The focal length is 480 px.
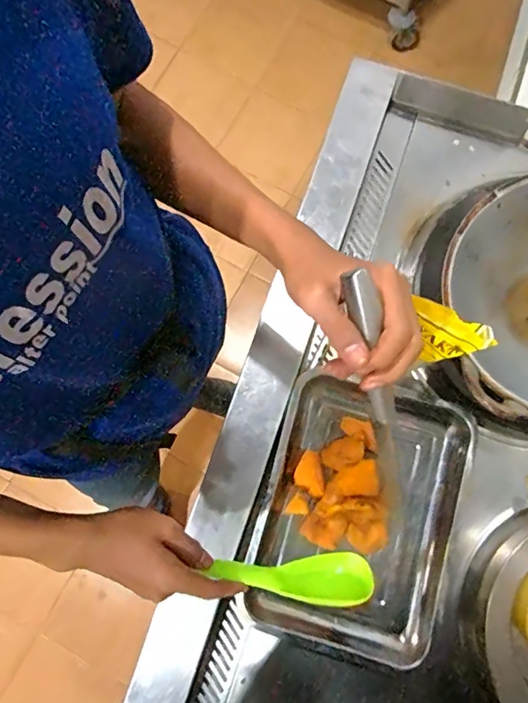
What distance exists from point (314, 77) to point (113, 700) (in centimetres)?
200.3

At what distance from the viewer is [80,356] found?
0.527 meters

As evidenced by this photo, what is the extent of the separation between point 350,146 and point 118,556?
627mm

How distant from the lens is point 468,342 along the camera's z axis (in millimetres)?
487

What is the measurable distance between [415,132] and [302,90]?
1056 mm

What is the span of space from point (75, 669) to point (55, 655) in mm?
75

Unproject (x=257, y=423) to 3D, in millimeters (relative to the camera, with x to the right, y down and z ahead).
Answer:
(-9, 101, 668)

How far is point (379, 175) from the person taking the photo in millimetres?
752

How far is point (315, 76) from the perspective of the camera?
5.378 ft

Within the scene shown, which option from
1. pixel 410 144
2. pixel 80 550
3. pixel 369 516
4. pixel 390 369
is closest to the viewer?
pixel 390 369

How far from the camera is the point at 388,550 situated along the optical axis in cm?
65.8

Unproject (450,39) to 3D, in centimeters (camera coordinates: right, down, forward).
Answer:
(60.7, -101.5, 156.3)

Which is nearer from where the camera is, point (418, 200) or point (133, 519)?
point (133, 519)

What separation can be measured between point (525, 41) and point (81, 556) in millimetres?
1054

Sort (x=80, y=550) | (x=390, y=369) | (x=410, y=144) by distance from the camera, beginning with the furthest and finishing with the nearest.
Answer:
(x=410, y=144), (x=80, y=550), (x=390, y=369)

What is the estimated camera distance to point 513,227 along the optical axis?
26.52 inches

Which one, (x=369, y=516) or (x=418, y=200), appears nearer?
(x=369, y=516)

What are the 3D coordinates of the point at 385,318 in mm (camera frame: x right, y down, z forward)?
(84, -23, 332)

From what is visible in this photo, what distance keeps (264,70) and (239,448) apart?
1501 mm

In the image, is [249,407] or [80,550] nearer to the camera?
[80,550]

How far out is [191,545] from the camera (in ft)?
1.553

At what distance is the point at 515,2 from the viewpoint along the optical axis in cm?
142.7

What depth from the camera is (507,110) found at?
0.716 metres
